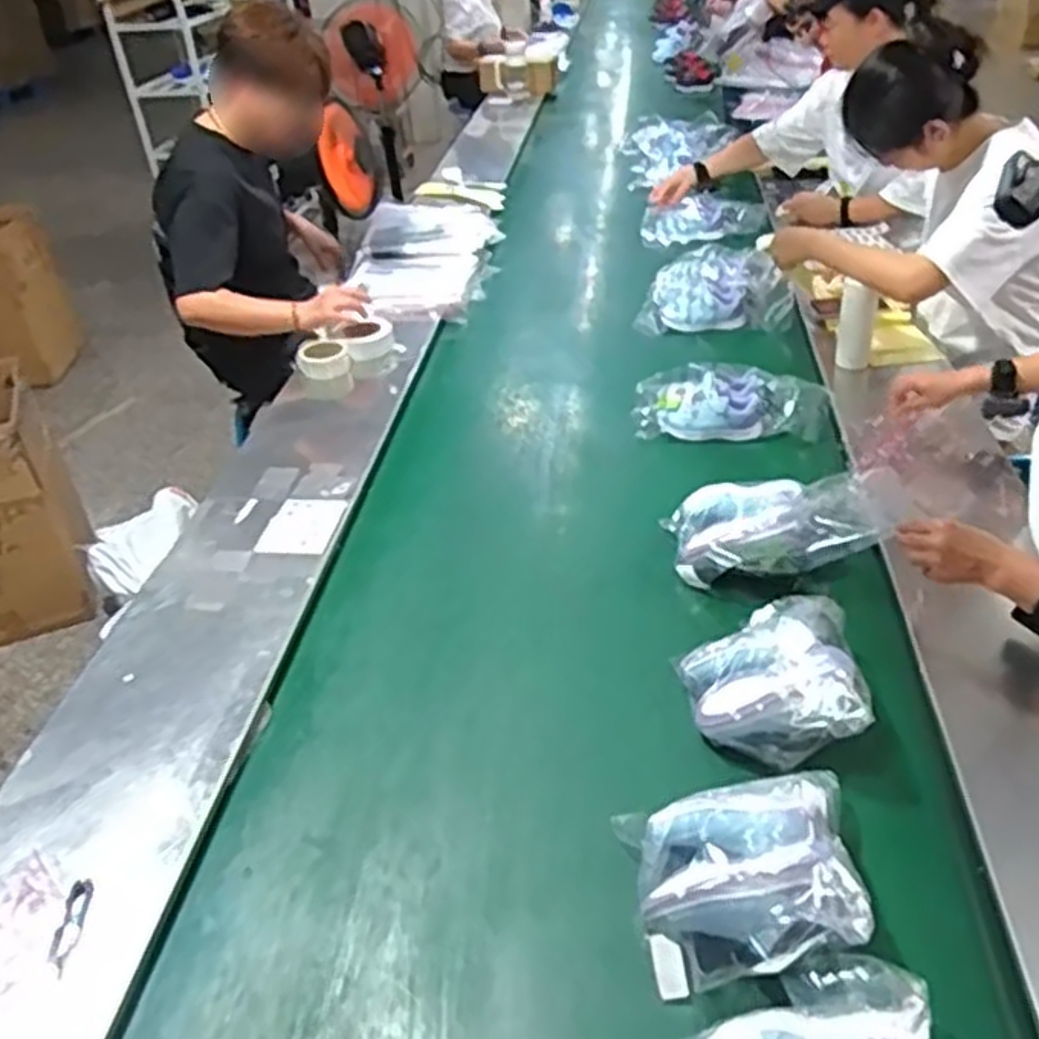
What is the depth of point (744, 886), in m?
0.84
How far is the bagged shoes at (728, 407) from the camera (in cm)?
163.6
